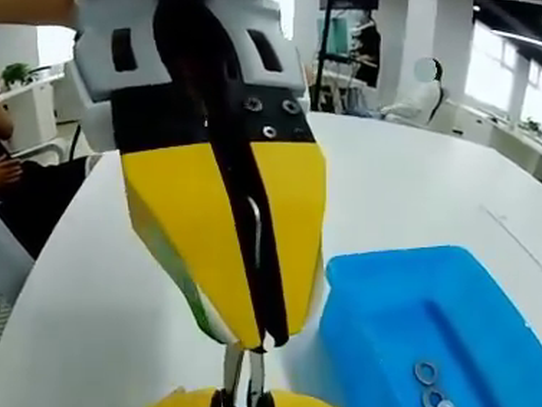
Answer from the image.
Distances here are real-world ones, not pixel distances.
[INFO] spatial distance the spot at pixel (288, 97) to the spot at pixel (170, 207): 0.05 m.
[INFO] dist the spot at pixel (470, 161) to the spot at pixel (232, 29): 0.74 m.
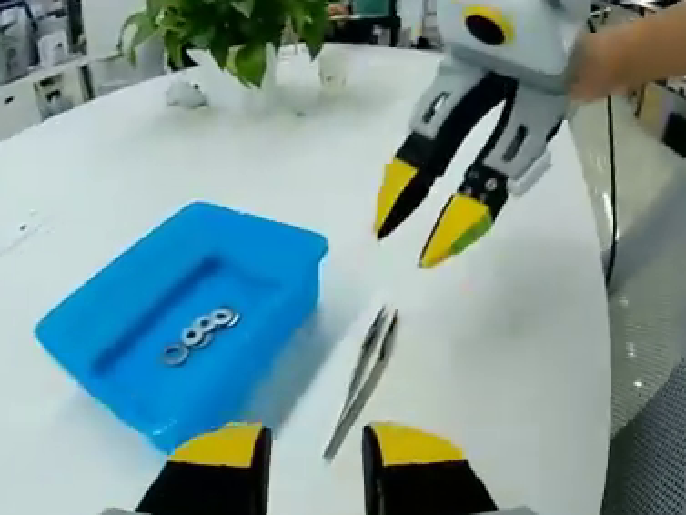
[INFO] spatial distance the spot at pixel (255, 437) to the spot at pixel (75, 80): 4.03 m.
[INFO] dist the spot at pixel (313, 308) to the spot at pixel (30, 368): 0.22 m.
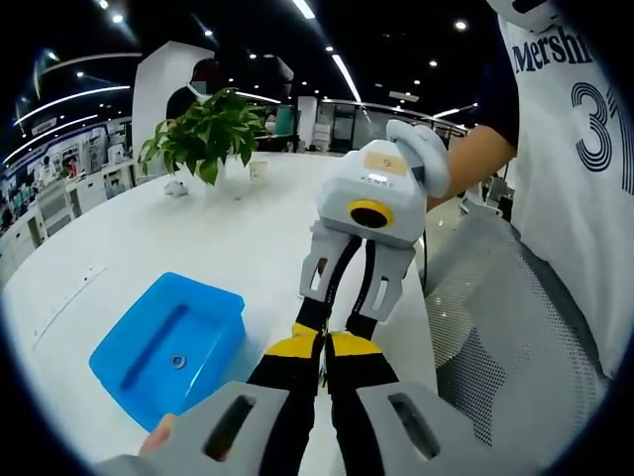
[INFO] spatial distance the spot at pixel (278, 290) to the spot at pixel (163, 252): 0.26 m.
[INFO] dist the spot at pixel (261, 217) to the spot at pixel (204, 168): 0.22 m.
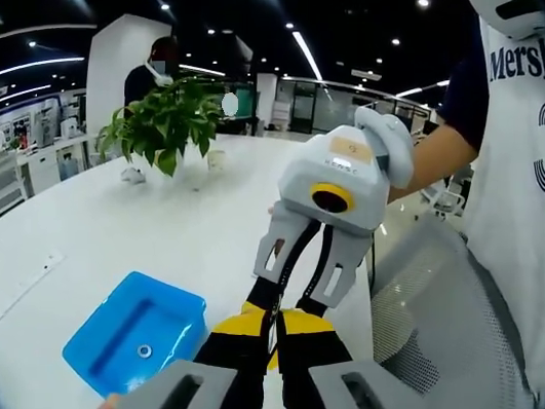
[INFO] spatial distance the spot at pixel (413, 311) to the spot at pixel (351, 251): 0.21 m.
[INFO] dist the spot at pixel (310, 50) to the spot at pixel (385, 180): 5.28 m.
